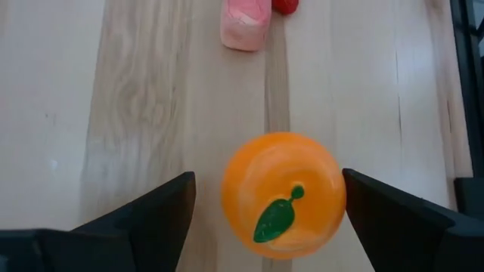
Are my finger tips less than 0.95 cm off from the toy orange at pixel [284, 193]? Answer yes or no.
no
